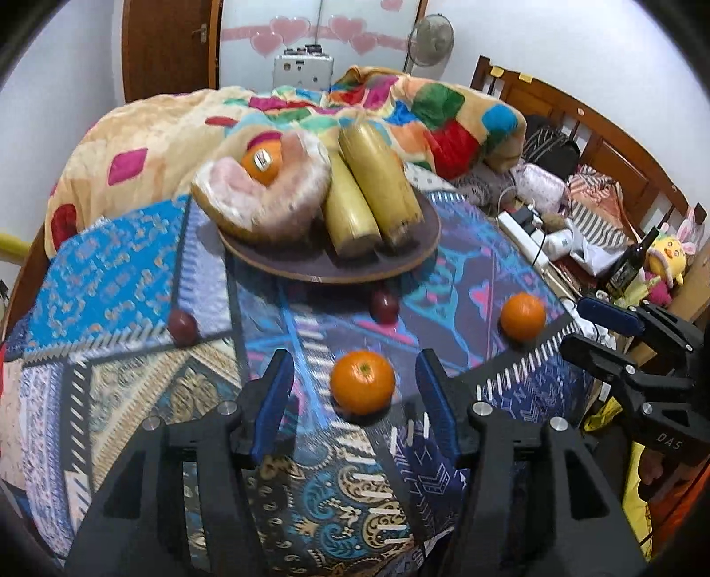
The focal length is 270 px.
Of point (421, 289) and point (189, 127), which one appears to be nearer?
point (421, 289)

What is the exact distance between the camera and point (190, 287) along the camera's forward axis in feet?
0.581

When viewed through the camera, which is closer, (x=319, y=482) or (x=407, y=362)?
(x=319, y=482)

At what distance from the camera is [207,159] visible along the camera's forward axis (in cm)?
39.5

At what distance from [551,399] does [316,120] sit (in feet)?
2.086

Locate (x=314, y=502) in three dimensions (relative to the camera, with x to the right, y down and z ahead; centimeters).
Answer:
(-2.0, 10.3, 9.9)

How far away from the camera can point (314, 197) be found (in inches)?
6.93

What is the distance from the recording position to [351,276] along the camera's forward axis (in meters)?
0.172

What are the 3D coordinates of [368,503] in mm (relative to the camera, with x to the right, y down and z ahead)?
(6, 105, 101)

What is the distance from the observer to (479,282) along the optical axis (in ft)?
0.715

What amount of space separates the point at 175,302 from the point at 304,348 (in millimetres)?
104

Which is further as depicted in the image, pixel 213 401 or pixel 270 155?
pixel 270 155

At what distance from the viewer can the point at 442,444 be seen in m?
0.070

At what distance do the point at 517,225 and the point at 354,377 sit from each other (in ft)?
2.155

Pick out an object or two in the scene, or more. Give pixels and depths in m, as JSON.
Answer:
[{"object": "orange", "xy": [362, 381], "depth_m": 0.122}, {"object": "plate", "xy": [413, 262], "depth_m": 0.185}]

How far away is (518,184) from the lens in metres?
0.795

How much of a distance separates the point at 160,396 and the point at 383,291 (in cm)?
15.8

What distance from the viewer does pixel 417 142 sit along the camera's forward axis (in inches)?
21.57
